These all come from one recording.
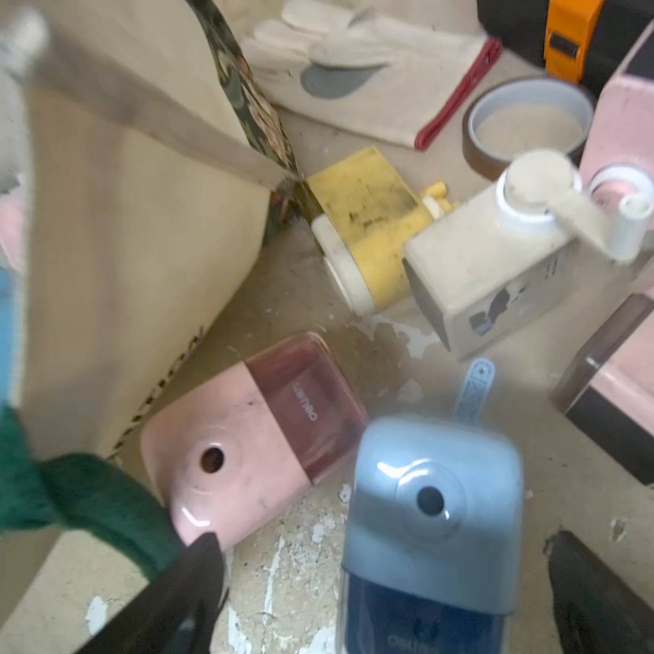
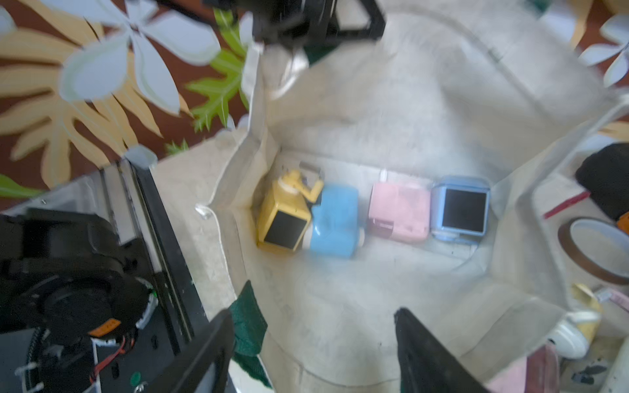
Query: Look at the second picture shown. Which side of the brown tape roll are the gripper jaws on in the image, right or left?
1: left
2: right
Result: 1
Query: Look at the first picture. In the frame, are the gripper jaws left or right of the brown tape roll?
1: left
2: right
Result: 1
